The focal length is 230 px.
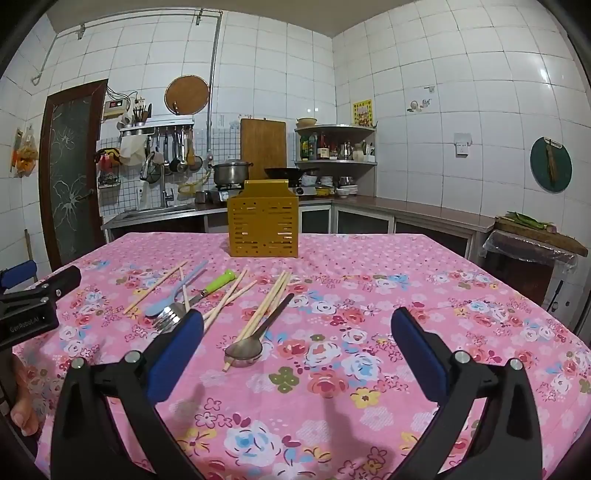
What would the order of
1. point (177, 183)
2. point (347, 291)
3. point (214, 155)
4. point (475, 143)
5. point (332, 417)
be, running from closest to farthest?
1. point (332, 417)
2. point (347, 291)
3. point (475, 143)
4. point (177, 183)
5. point (214, 155)

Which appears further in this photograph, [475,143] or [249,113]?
[249,113]

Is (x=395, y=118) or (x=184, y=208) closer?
(x=184, y=208)

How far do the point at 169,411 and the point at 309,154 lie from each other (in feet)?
6.912

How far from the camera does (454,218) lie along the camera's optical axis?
961 millimetres

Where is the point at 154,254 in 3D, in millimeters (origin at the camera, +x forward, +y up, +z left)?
(476, -29, 342)

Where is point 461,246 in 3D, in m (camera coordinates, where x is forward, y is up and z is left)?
(0.891, -0.019, -0.803)

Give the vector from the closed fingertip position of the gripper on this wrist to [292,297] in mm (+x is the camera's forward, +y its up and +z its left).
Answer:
(197, -44, 7)

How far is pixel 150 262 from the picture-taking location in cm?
42.8

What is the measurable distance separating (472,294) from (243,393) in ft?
1.222

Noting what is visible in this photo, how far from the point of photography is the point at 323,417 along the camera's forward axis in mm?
138

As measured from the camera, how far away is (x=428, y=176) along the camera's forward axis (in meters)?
1.487

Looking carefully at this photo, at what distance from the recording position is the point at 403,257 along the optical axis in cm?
48.0

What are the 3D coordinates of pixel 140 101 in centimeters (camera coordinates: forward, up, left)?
(117.7, 107.2, 118.1)

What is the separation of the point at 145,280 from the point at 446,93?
1.992m

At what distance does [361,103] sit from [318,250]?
2.004 m

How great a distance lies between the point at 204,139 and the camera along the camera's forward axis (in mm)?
1558

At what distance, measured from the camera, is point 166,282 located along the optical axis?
352 mm

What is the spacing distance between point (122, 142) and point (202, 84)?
78.7 cm

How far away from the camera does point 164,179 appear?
4.503 ft

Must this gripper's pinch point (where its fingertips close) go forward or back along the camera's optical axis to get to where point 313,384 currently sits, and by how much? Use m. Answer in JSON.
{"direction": "forward", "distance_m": 0.045}

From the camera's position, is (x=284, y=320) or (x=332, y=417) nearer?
(x=332, y=417)

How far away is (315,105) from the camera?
201.0cm

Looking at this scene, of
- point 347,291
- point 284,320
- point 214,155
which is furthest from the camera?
point 214,155

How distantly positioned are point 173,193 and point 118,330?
153.9 centimetres

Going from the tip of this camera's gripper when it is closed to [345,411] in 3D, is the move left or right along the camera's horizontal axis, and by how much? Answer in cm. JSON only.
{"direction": "right", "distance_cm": 3.8}

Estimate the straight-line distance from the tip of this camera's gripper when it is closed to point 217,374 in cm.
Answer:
12.5
